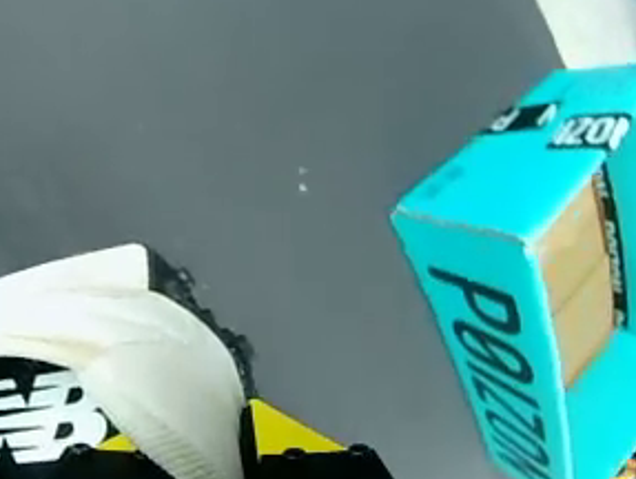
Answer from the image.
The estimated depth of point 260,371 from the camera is 38.0 cm.
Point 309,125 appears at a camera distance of 35.8 cm.
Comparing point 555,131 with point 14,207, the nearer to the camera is point 14,207.
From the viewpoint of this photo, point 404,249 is 41.5 cm away.
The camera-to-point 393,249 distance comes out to 41.1 cm.
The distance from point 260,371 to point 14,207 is 23.5 cm.
